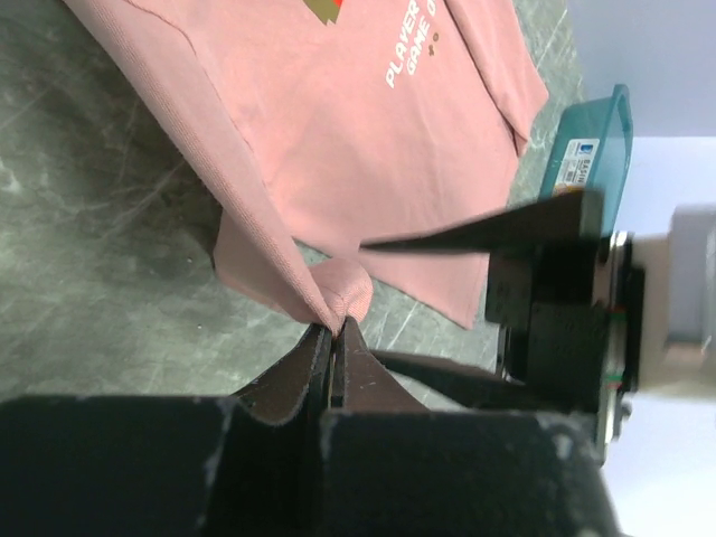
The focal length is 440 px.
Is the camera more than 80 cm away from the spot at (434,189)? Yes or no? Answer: No.
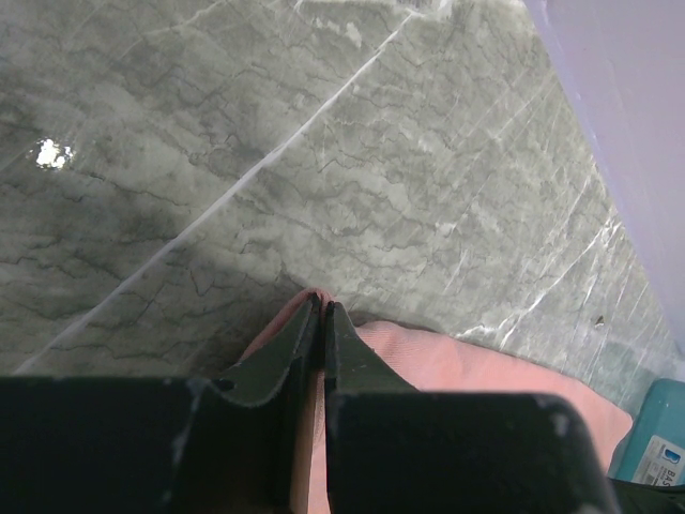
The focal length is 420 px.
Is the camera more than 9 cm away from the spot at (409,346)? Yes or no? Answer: Yes.
